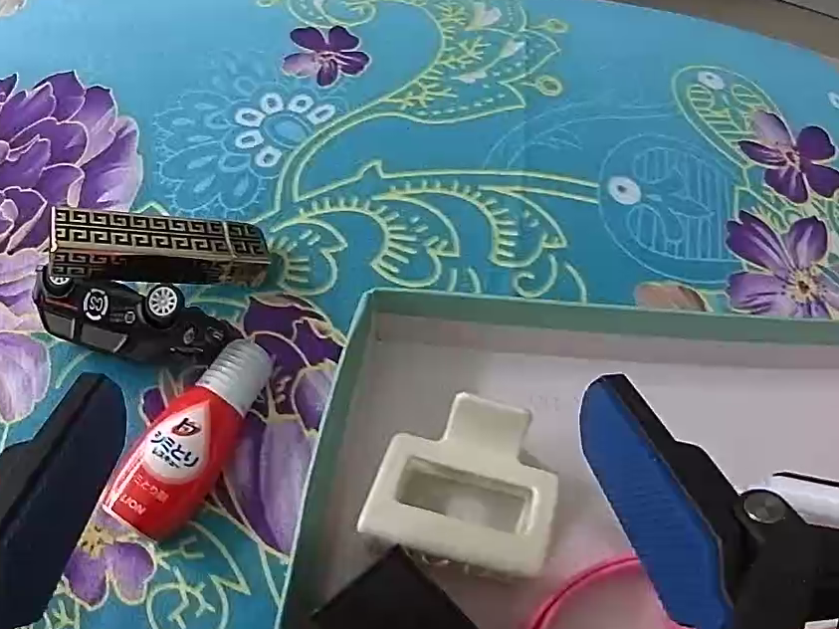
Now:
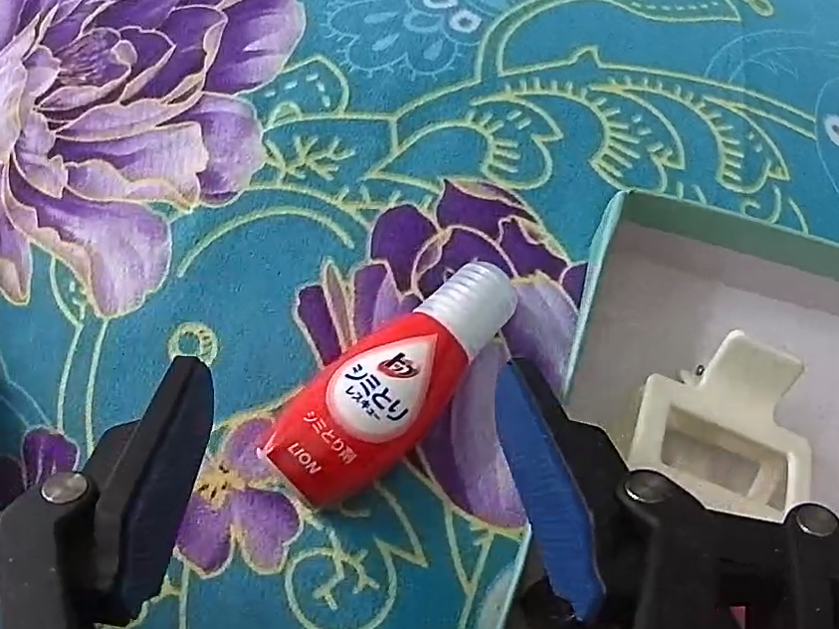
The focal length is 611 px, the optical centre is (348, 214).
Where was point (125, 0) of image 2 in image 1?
[7, 162]
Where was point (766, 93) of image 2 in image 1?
[546, 170]
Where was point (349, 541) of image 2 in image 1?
[190, 577]
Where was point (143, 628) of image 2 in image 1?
out of view
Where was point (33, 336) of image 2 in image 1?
out of view
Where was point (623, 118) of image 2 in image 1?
[402, 221]
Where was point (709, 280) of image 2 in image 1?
[475, 349]
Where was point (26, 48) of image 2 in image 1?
out of view
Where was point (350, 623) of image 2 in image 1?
out of view
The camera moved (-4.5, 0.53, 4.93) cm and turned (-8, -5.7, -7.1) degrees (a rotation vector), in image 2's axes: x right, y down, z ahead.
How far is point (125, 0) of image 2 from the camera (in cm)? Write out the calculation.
Match in image 1: (7, 162)
Lens distortion: too large to triangulate
Depth ≈ 23.3 cm
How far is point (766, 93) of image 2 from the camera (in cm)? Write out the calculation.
Match in image 1: (546, 170)
Lens distortion: too large to triangulate
Depth ≈ 18.7 cm
